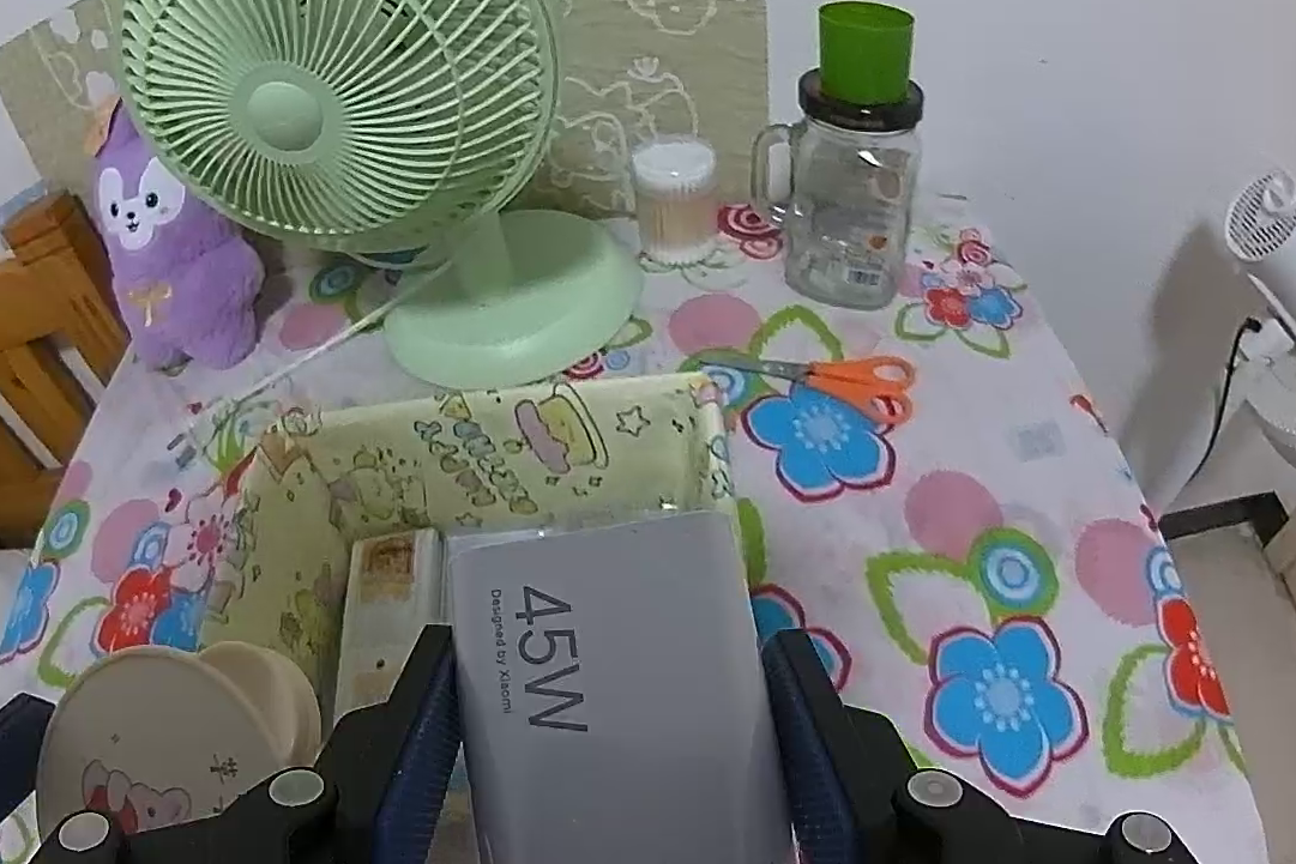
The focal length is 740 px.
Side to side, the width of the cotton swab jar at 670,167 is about 5 centimeters.
